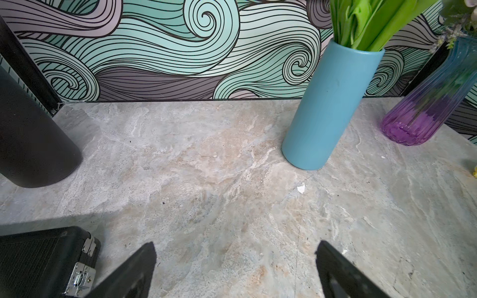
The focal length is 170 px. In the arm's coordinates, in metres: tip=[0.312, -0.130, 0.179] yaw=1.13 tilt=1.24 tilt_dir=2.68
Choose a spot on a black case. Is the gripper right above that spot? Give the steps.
Black case: pixel (40, 256)
Going straight down, the gripper lands at: (227, 291)
Gap right in the picture ≈ -0.204 m
Gap up in the picture ≈ 0.019 m
Picture right, in the arm's axes = (cos(yaw), sin(yaw)) = (cos(1.13), sin(1.13)) = (0.427, 0.904)
Picture up, in the arm's axes = (-sin(yaw), cos(yaw)) = (-0.904, 0.427)
Move = gap right × picture right + gap up × picture up = -0.204 × (0.427, 0.904) + 0.019 × (-0.904, 0.427) = (-0.104, -0.176) m
Goal = tip + move = (0.312, -0.130) + (-0.104, -0.176) = (0.208, -0.306) m
Length of the move = √((-0.104)² + (-0.176)²) = 0.204 m
Lined up (within 0.02 m)? 0.204 ≥ 0.02, so no
